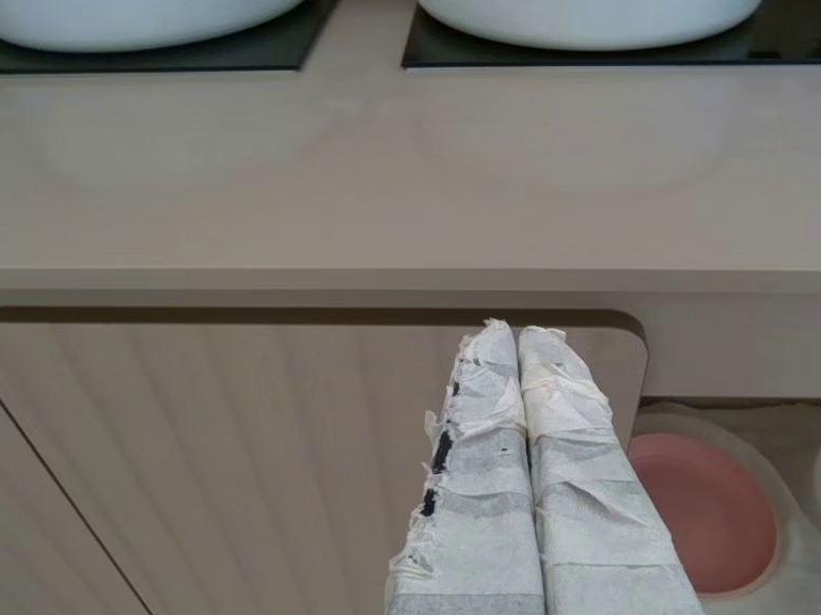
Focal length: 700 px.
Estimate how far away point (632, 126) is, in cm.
45.9
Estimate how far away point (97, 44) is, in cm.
56.4
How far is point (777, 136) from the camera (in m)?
0.446
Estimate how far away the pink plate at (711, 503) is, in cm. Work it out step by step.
Real size ≈ 17.7 cm
Opposite edges: (677, 435), (754, 587)
Apparent size = √((754 - 677)² + (587 - 435)²) = 170 px
Depth = focal length · real size / apparent size = 700 · 17.7 / 170 = 72.9 cm
